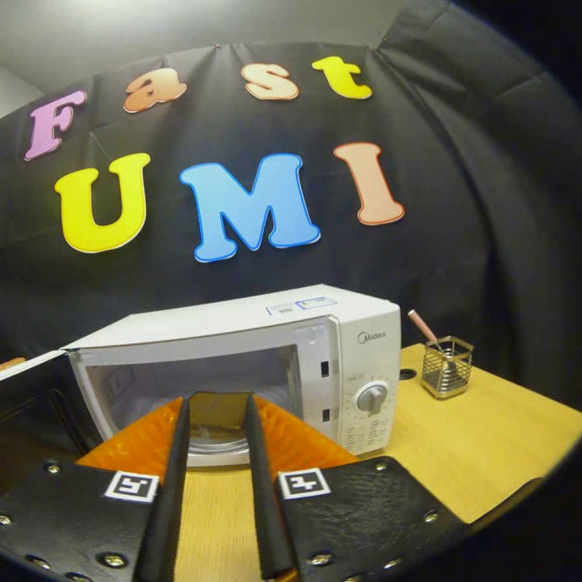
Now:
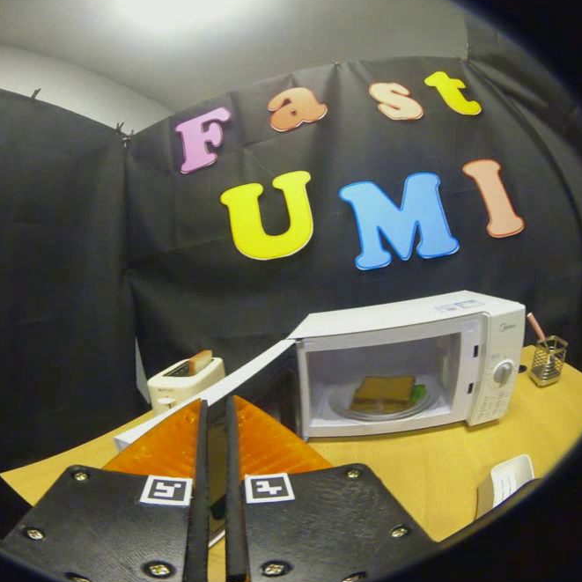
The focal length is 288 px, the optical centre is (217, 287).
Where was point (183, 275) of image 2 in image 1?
[14, 272]
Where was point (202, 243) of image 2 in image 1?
[35, 236]
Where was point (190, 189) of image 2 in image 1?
[31, 177]
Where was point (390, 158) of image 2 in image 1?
[247, 139]
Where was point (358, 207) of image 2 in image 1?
[200, 191]
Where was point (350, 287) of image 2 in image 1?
[192, 282]
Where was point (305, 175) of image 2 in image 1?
[145, 157]
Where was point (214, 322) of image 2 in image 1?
[46, 324]
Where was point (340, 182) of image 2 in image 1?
[183, 164]
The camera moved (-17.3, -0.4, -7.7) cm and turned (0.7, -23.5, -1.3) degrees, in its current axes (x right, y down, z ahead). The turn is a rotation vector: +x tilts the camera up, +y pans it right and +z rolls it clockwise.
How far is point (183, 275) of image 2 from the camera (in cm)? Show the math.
Match in image 1: (14, 272)
Lens distortion: too large to triangulate
Depth by eye ~ 105.7 cm
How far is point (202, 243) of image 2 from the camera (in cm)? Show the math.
Match in image 1: (35, 236)
Lens distortion: too large to triangulate
Depth by eye ~ 102.2 cm
